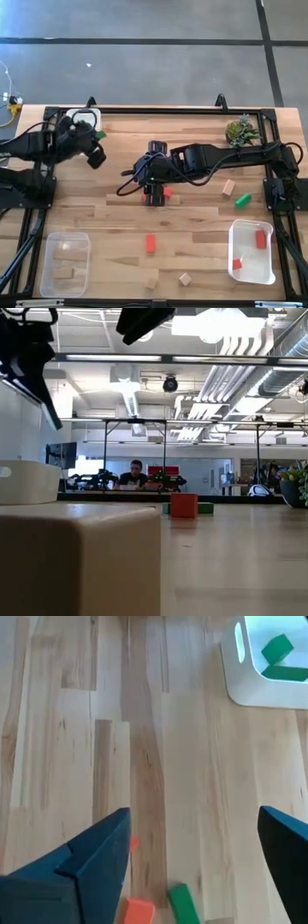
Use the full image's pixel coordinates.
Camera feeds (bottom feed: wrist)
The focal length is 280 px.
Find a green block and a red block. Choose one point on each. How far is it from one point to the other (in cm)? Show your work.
Green block: at (181, 903), depth ≈ 31.9 cm
Red block: at (138, 910), depth ≈ 29.0 cm
Difference in the image plane ≈ 4.6 cm
Depth difference = 31.9 - 29.0 = 2.9 cm
Distance = √(difference in the image plane² + depth difference²) = √(4.6² + 2.9²) = 5.4 cm
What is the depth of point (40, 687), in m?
0.348
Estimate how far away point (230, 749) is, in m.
0.403
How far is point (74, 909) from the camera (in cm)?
5.9
